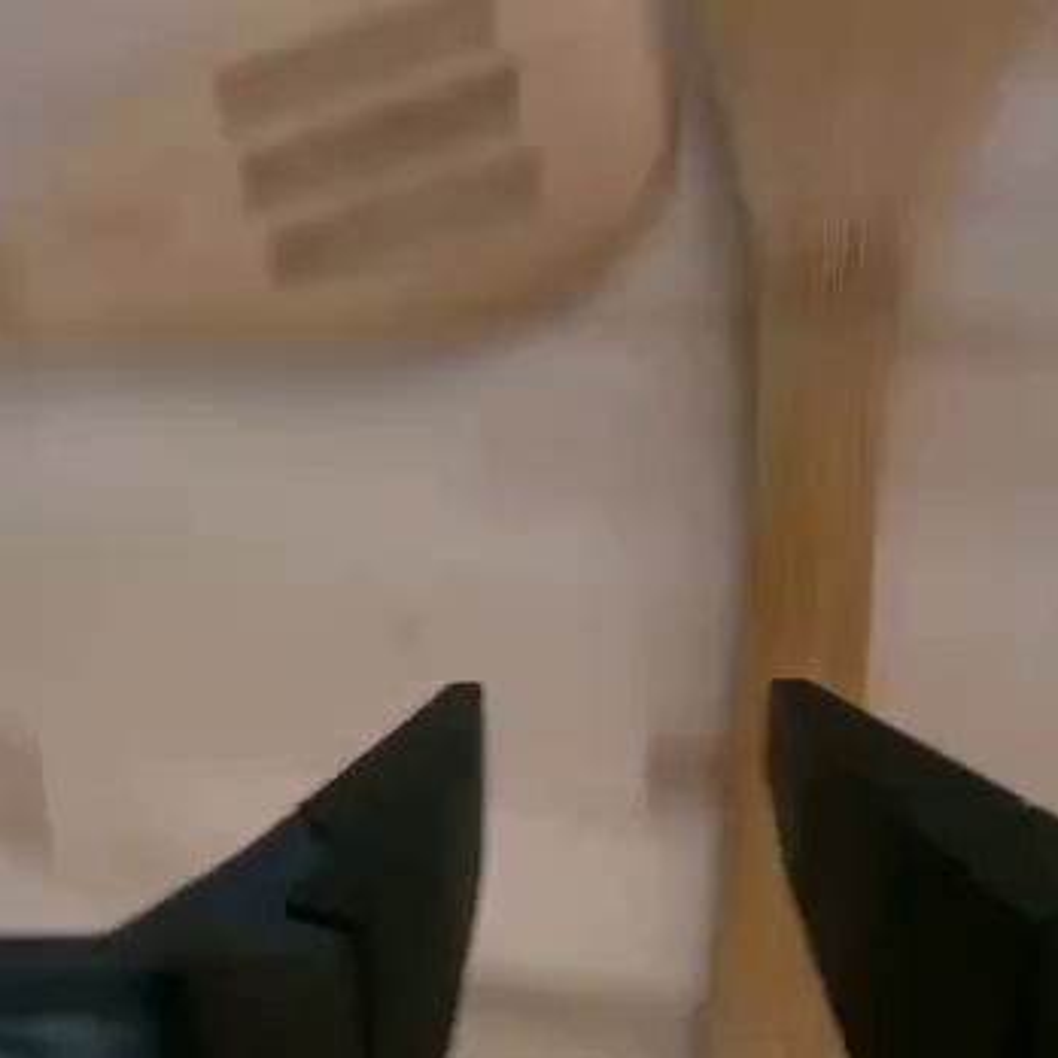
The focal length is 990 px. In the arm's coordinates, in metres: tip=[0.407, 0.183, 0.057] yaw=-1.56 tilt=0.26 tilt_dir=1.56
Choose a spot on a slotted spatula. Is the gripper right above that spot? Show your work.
Slotted spatula: at (363, 153)
Where the gripper would land: (708, 535)
Gap right in the image ≈ -0.055 m
Gap up in the image ≈ 0.060 m
Image right, in the arm's axes = (cos(yaw), sin(yaw)) = (cos(-1.56), sin(-1.56)) = (0.011, -1.000)
Image up, in the arm's axes = (-sin(yaw), cos(yaw)) = (1.000, 0.011)
Move = gap right * image right + gap up * image up = -0.055 * (0.011, -1.000) + 0.060 * (1.000, 0.011) = (0.059, 0.056) m
New position = tip + move = (0.407, 0.183) + (0.059, 0.056) = (0.466, 0.239) m
Length of the move = sqrt(0.059^2 + 0.056^2) = 0.081 m
Lined up (within 0.02 m)? 0.081 >= 0.02, so no
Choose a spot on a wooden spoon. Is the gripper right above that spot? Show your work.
Wooden spoon: at (816, 457)
Where the gripper would land: (708, 535)
Gap right in the image ≈ 0.016 m
Gap up in the image ≈ 0.015 m
Image right, in the arm's axes = (cos(yaw), sin(yaw)) = (cos(-1.56), sin(-1.56)) = (0.011, -1.000)
Image up, in the arm's axes = (-sin(yaw), cos(yaw)) = (1.000, 0.011)
Move = gap right * image right + gap up * image up = 0.016 * (0.011, -1.000) + 0.015 * (1.000, 0.011) = (0.015, -0.016) m
New position = tip + move = (0.407, 0.183) + (0.015, -0.016) = (0.422, 0.167) m
Length of the move = sqrt(0.015^2 + (-0.016)^2) = 0.022 m
Lined up (within 0.02 m)? 0.022 >= 0.02, so no
